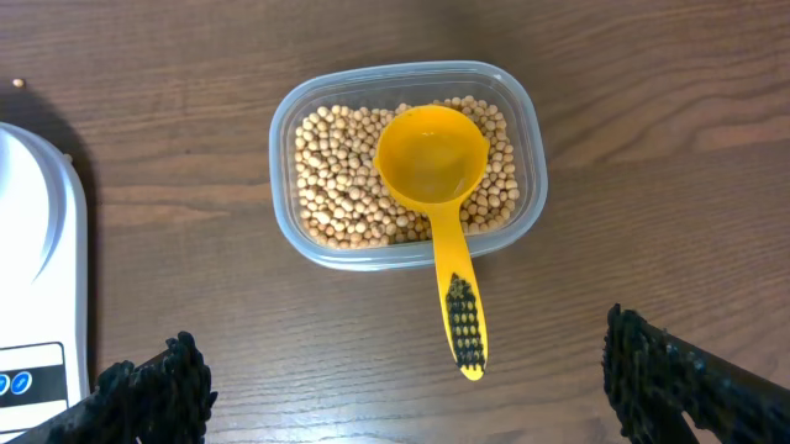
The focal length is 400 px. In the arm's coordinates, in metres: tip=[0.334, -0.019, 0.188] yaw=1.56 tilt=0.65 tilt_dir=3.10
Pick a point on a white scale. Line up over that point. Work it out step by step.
White scale: pixel (42, 196)
Going straight down, the gripper lands at: (384, 327)
Offset right in the image ≈ -0.228 m
Offset up in the image ≈ 0.083 m
Image right, in the arm's axes = (cos(yaw), sin(yaw)) = (cos(1.56), sin(1.56)) = (0.011, 1.000)
Image up, in the arm's axes = (-sin(yaw), cos(yaw)) = (-1.000, 0.011)
Move = offset right × image right + offset up × image up = -0.228 × (0.011, 1.000) + 0.083 × (-1.000, 0.011) = (-0.086, -0.227) m
Target = tip + move = (0.334, -0.019) + (-0.086, -0.227) = (0.248, -0.246) m
Length of the move = √((-0.086)² + (-0.227)²) = 0.243 m
Lined up before moving (within 0.02 m)? 0.243 ≥ 0.02, so no
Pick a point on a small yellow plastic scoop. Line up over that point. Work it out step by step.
Small yellow plastic scoop: pixel (432, 152)
Going straight down, the gripper lands at: (384, 327)
Offset right in the image ≈ 0.028 m
Offset up in the image ≈ 0.109 m
Image right, in the arm's axes = (cos(yaw), sin(yaw)) = (cos(1.56), sin(1.56)) = (0.011, 1.000)
Image up, in the arm's axes = (-sin(yaw), cos(yaw)) = (-1.000, 0.011)
Move = offset right × image right + offset up × image up = 0.028 × (0.011, 1.000) + 0.109 × (-1.000, 0.011) = (-0.109, 0.029) m
Target = tip + move = (0.334, -0.019) + (-0.109, 0.029) = (0.225, 0.010) m
Length of the move = √((-0.109)² + 0.029²) = 0.113 m
Lined up before moving (within 0.02 m)? 0.113 ≥ 0.02, so no
